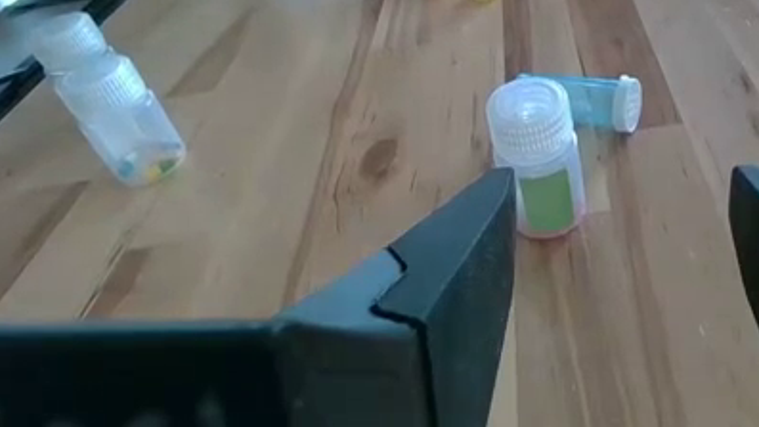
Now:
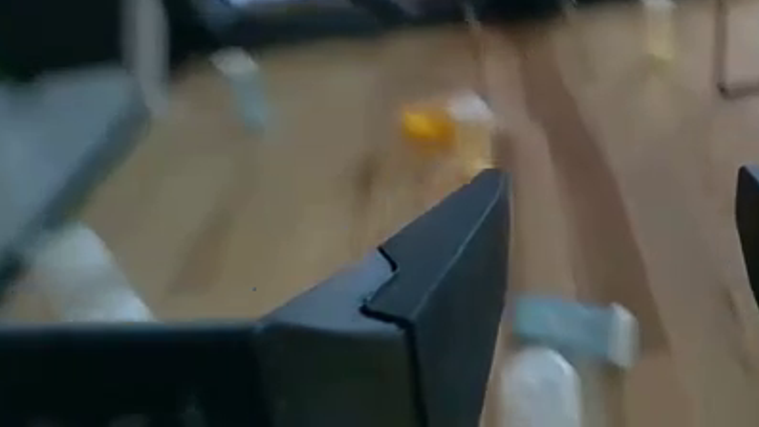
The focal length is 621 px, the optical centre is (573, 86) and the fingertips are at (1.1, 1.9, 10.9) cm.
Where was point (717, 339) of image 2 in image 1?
[732, 113]
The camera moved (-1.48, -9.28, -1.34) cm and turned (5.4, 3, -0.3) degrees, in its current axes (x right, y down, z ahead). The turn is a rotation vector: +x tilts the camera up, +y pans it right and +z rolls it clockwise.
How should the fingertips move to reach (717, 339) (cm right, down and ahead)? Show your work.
Match in image 1: (732, 113)
Lens distortion: small
With the camera's turn undone = (732, 113) rotated by (-5.4, -3, 0.3) degrees = (699, 172)
Parallax in y = 172 - 339 = -167 px
Pixels from centre = 172 - 86 = 86 px
Depth = (focal length * move down - pixels from centre * move ahead) / parallax = (621 * (-9.28) - 86 * (-1.34)) / (-167) = (-5762.88 - (-115.24)) / (-167) = -5647.64 / (-167) = 33.8 cm
Right of the camera = (x - centre x) * depth / focal length = (717 - 573) * 33.8 / 621 = 7.8 cm
Down from the camera = (y - centre y) * depth / focal length = (339 - 86) * 33.8 / 621 = 13.8 cm
From the fingertips = (right, down, depth) - fingertips = (7.8, 13.8, 33.8) - (1.1, 1.9, 10.9) = (6.7, 11.9, 22.9) cm
Is that point where the fingertips would close? no
